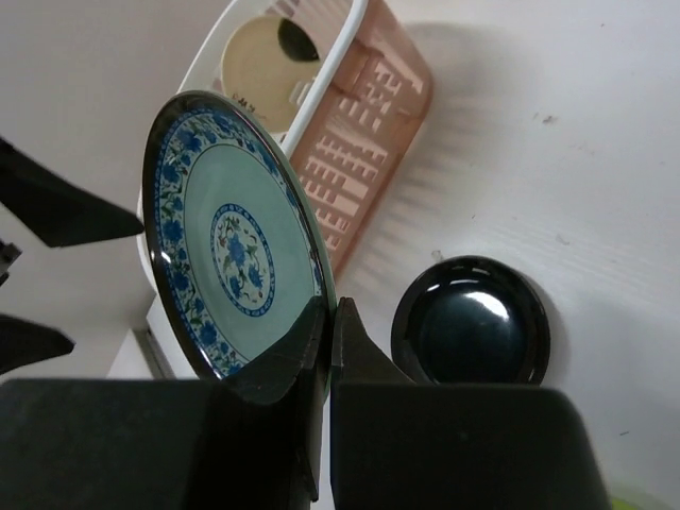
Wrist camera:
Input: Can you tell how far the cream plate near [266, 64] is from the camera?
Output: 57 cm
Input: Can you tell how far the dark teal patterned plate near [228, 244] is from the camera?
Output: 20 cm
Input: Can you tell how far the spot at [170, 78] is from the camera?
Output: 71 cm
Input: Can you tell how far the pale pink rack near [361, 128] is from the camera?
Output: 42 cm
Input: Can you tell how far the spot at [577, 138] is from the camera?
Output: 37 cm
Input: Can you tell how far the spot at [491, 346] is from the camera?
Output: 36 cm
